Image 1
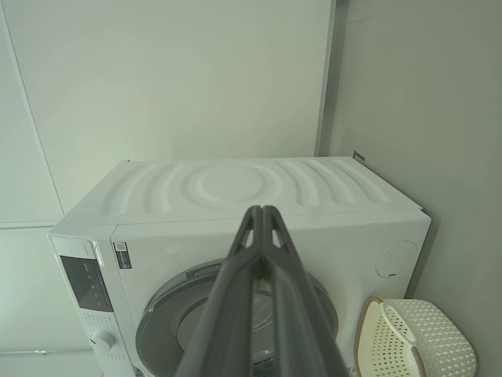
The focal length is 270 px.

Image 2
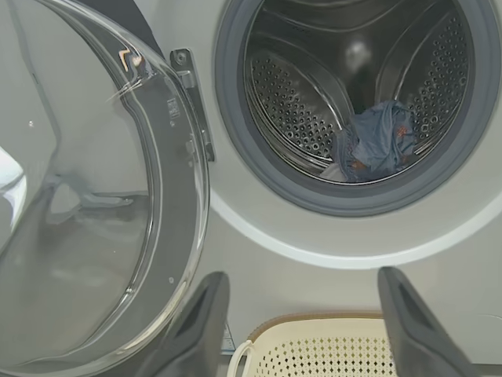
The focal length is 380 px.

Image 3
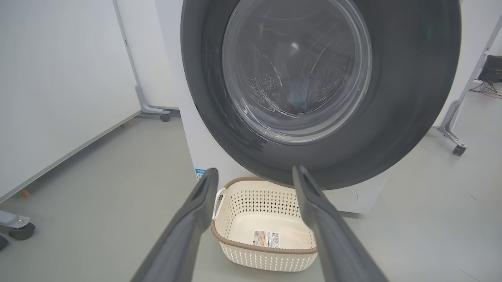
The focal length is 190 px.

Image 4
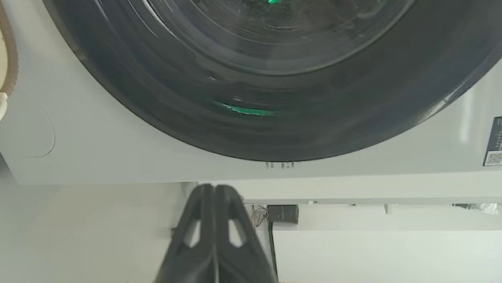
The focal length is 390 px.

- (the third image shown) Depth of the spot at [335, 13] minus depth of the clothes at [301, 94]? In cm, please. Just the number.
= -18.3
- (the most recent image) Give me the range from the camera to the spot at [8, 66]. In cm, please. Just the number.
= 44.2
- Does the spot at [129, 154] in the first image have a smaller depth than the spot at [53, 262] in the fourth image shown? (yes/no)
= no
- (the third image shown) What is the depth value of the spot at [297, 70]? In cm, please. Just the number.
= 51.1
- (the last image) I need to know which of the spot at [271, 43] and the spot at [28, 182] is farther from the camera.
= spot at [28, 182]
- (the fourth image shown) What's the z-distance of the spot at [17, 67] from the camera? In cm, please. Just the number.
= 45.2
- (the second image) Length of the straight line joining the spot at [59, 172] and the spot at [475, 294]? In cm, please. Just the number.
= 54.4
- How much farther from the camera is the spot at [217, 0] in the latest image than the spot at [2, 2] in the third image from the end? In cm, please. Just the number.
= 21.5
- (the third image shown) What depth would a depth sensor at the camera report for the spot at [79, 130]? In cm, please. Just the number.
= 86.9
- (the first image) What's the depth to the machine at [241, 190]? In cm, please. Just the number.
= 69.2
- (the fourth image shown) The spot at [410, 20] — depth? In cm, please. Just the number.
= 40.9
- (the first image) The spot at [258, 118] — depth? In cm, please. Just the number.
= 109.7
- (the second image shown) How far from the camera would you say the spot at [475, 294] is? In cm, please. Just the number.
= 51.9
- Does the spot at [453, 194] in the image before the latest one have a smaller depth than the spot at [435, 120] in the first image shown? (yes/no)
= no
